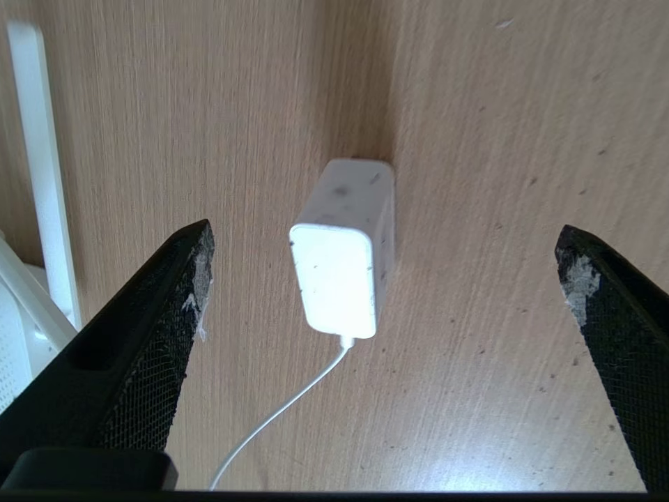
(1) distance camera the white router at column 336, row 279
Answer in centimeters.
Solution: It's 16.6 cm away.
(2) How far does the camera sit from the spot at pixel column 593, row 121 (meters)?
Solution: I'd say 0.170 m.
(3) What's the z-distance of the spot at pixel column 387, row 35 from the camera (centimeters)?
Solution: Approximately 18.0 cm.
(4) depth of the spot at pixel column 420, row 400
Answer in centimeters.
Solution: Roughly 24.0 cm from the viewpoint.
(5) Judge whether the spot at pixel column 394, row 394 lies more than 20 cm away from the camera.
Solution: yep
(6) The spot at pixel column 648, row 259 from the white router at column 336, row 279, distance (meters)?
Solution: That's roughly 0.130 m.
